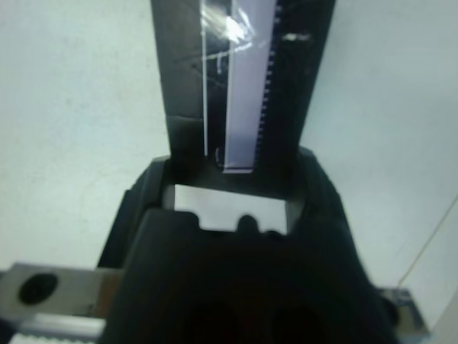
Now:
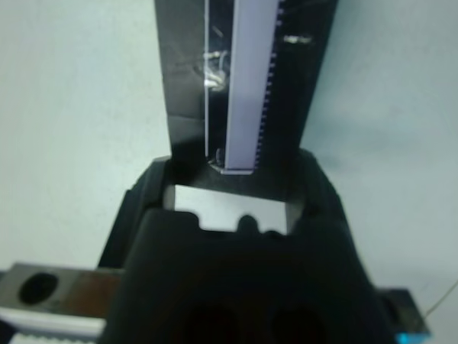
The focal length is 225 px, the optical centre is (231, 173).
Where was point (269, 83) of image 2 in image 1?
moved
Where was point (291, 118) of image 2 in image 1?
on the gripper
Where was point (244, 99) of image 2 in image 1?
moved
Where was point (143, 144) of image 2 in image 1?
[125, 42]
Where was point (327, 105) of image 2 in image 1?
hidden
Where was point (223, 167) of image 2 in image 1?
moved
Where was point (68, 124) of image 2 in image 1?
[38, 5]
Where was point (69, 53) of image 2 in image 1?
out of view
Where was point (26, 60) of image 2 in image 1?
out of view
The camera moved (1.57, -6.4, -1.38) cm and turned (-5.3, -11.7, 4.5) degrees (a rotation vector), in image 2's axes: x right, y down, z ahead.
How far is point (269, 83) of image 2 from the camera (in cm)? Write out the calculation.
In image 1: it moved, so can't triangulate
Depth ~ 7.9 cm
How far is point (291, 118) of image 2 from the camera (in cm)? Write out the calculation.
In image 1: it moves with the camera, so can't triangulate
Depth ~ 8.6 cm
